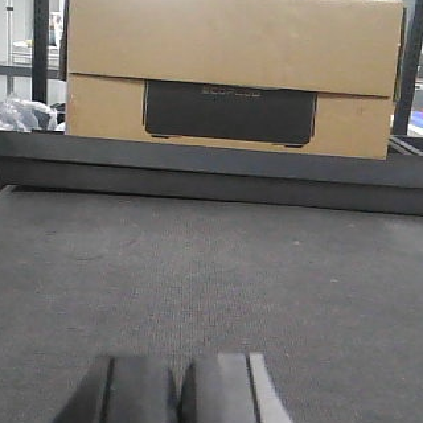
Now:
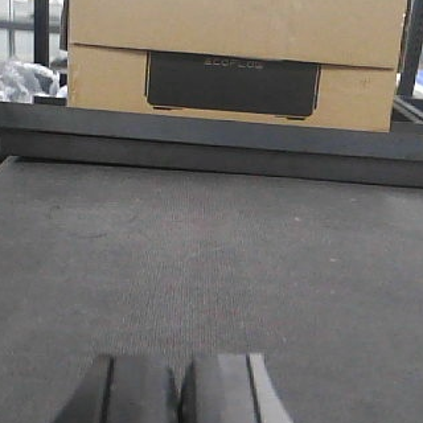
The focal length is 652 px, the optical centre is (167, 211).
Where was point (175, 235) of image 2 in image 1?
[173, 258]
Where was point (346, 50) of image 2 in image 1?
[342, 79]
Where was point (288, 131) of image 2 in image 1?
[286, 158]
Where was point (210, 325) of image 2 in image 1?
[211, 341]
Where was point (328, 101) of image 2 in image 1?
[325, 129]
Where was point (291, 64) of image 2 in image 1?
[287, 92]
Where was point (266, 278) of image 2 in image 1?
[267, 297]
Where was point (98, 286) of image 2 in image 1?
[95, 304]
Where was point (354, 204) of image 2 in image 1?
[354, 229]
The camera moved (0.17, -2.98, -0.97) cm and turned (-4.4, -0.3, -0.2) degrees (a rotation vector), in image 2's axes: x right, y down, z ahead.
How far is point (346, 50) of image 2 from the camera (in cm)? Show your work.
Same point in image 1: (342, 79)
Lens distortion: small
With the camera's turn undone = (342, 79) rotated by (4.4, 0.3, 0.2) degrees = (350, 26)
Parallax in y = 26 - 50 = -24 px
Pixels from centre = 26 - 211 = -185 px
Depth = (focal length × move down - pixels from centre × move ahead) / parallax = (652 × (-2.98) - (-185) × (-0.97)) / (-24) = (-1942.96 - 179.45) / (-24) = -2122.41 / (-24) = 88.4 cm
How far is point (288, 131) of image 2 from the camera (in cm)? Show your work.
Same point in image 1: (286, 158)
Lens distortion: small
With the camera's turn undone = (286, 158) rotated by (4.4, 0.3, 0.2) degrees = (291, 108)
Parallax in y = 108 - 131 = -23 px
Pixels from centre = 108 - 211 = -103 px
Depth = (focal length × move down - pixels from centre × move ahead) / parallax = (652 × (-2.98) - (-103) × (-0.97)) / (-23) = (-1942.96 - 99.91) / (-23) = -2042.87 / (-23) = 88.8 cm
